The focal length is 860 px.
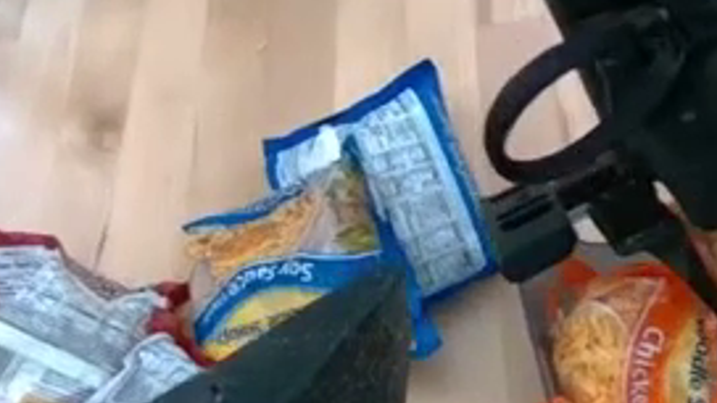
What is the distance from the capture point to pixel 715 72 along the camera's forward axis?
0.869 ft

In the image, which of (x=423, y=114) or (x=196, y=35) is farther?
(x=196, y=35)

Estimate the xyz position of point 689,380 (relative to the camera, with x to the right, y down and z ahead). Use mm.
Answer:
(144, 79, 357)

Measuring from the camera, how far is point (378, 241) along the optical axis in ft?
1.449

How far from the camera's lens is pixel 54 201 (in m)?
0.593

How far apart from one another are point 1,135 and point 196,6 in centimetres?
15.4

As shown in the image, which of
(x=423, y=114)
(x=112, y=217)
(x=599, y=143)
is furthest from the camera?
(x=112, y=217)

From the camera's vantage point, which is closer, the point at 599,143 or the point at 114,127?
the point at 599,143

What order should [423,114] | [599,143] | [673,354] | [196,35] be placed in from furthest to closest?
[196,35]
[423,114]
[673,354]
[599,143]

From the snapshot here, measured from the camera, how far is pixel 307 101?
575 mm

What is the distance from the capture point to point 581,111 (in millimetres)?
514

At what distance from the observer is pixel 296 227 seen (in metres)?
0.470

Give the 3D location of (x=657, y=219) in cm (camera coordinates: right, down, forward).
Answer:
(12.0, 0.8, 33.0)

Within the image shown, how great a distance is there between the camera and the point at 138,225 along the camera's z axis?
56.5 cm

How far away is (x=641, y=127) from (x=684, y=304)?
0.407 feet

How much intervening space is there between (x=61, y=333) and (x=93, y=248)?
0.093 metres

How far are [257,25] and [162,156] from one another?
11.3 cm

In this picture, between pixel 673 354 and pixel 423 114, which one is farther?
pixel 423 114

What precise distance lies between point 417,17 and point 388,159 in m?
0.144

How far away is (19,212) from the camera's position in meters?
0.597

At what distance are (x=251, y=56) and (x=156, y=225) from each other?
0.432 ft

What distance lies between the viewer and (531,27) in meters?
0.553

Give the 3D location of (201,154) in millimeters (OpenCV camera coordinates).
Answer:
(-96, -31, 579)
